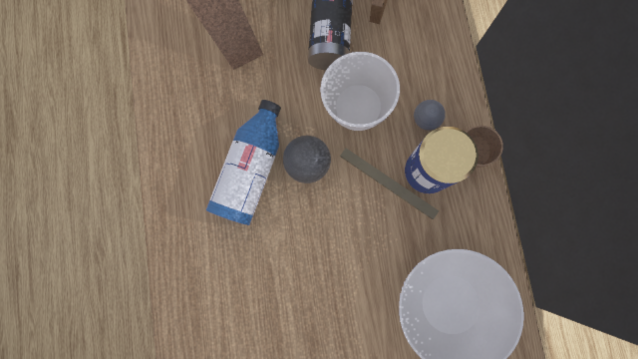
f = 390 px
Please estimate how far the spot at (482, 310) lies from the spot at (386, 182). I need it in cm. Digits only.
21.3
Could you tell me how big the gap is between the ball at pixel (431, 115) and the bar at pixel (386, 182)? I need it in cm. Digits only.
8.3
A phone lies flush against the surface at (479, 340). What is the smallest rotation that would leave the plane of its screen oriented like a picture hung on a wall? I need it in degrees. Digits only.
50
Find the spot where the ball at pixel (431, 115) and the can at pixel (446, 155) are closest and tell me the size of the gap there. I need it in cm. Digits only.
2.2
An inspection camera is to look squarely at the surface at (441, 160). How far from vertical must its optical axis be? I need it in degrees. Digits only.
0
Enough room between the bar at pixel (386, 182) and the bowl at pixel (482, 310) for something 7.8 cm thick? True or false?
False
